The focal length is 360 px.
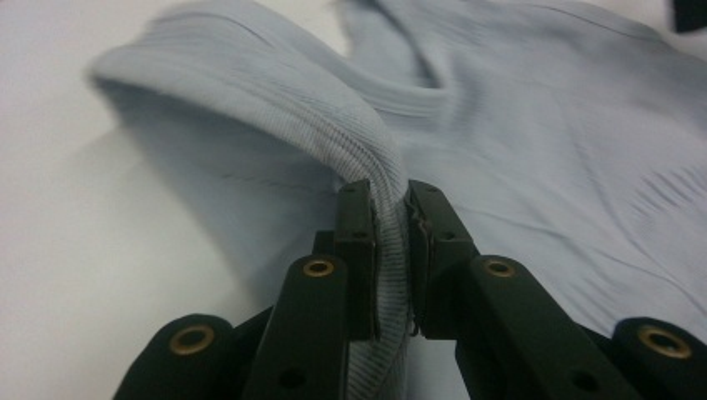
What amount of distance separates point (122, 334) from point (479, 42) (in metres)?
0.25

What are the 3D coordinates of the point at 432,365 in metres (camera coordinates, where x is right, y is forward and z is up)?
(0.029, 0.131, -0.060)

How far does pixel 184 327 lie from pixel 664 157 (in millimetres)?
246

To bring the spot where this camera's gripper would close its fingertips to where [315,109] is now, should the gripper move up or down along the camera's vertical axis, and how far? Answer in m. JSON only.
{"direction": "up", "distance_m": 0.037}

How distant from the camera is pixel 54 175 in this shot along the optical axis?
0.18 meters

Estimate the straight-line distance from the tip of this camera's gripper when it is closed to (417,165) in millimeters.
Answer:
75

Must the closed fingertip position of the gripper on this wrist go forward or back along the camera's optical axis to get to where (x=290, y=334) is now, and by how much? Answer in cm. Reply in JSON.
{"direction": "back", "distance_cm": 5.6}

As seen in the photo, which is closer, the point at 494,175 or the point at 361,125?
the point at 361,125

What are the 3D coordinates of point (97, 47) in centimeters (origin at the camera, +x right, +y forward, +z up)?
(-16.2, 22.6, 9.7)

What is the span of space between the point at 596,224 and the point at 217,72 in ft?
0.62

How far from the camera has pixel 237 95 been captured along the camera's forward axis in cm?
14.0

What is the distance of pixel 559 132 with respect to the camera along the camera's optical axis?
201 mm

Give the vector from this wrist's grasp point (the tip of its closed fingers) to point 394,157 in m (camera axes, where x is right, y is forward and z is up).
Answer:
(0.004, 0.014, 0.017)

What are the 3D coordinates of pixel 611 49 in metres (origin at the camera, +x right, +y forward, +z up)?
(0.166, 0.232, 0.098)

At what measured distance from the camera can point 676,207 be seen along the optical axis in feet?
0.60

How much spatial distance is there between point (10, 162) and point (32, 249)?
0.06m

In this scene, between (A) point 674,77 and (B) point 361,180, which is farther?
(A) point 674,77

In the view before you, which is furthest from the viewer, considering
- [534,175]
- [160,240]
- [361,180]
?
[534,175]

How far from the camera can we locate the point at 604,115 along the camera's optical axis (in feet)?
0.69

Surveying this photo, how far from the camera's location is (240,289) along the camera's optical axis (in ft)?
0.51

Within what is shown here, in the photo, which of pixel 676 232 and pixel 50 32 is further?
pixel 50 32

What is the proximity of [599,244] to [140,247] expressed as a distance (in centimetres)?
21.2

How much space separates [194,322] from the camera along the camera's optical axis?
0.06 metres

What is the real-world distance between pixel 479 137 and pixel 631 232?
8.6cm

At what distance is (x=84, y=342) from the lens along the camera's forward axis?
5.52 inches

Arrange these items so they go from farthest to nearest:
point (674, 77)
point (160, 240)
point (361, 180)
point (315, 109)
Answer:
point (674, 77) > point (160, 240) > point (315, 109) > point (361, 180)

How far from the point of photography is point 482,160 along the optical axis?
7.35 inches
